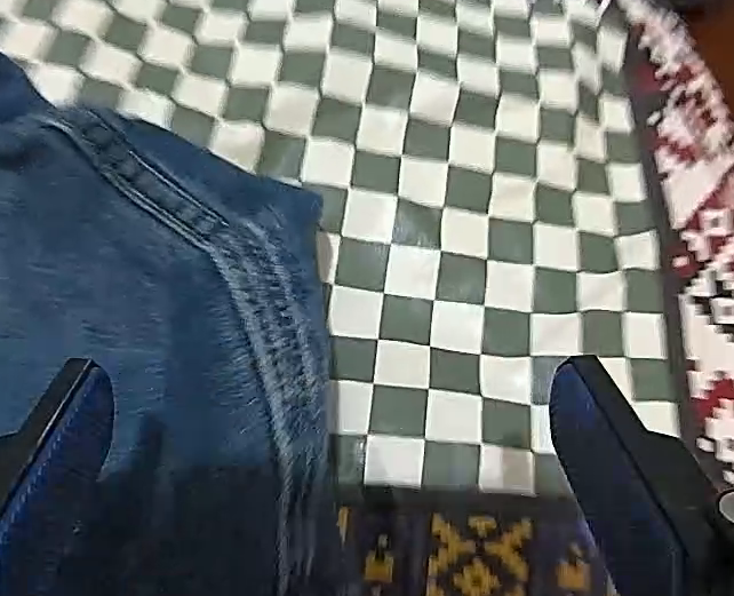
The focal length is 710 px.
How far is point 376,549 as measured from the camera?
0.565 ft

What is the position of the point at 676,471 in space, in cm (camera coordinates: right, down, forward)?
(4.2, 2.5, 8.7)

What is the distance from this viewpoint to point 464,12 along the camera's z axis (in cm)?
24.5

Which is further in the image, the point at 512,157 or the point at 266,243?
the point at 512,157

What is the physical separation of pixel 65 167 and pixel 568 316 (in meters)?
0.15

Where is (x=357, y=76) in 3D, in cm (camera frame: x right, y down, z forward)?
(-0.3, -7.2, 22.1)

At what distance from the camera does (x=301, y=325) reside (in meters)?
0.17

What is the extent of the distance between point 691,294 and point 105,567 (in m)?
0.19

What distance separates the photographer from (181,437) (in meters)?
0.15

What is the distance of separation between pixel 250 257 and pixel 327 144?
0.176ft

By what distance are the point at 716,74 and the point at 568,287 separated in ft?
3.61

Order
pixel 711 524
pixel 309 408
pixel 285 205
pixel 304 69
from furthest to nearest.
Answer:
pixel 304 69 → pixel 285 205 → pixel 309 408 → pixel 711 524

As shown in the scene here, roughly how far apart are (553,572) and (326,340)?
0.09m

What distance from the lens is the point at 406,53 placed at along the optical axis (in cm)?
22.9

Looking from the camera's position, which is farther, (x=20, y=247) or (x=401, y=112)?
(x=401, y=112)

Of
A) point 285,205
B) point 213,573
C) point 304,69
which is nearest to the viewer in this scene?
point 213,573

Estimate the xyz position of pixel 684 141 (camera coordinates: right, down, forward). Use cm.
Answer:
(12.1, -5.5, 24.3)

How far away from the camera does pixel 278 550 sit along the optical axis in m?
0.15

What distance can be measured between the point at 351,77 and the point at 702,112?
0.15m

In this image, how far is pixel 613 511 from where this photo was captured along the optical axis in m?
0.09

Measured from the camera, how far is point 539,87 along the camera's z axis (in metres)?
0.24

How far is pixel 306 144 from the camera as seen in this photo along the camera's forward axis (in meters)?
0.21

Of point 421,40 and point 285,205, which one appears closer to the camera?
point 285,205
